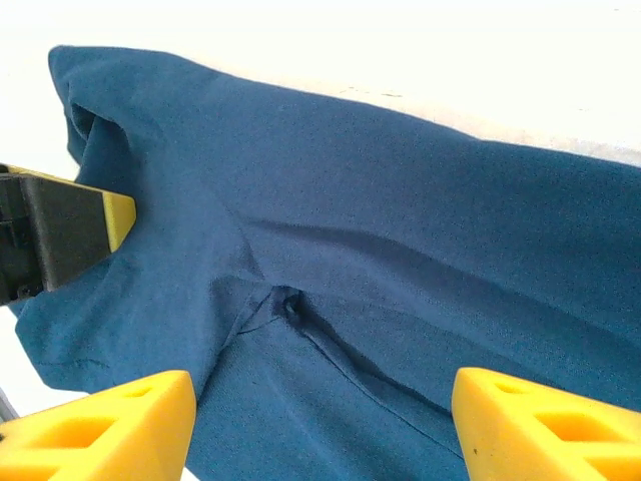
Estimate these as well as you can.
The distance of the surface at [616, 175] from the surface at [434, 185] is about 0.059 meters.
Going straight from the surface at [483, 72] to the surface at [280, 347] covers 0.155 meters.
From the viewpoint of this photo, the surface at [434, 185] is 0.154 meters away.
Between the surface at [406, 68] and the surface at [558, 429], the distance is 0.156 meters.
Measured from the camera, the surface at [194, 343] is 0.211 meters away.
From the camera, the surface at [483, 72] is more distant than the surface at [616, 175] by 0.034 meters.
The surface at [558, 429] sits 0.071 meters from the camera.
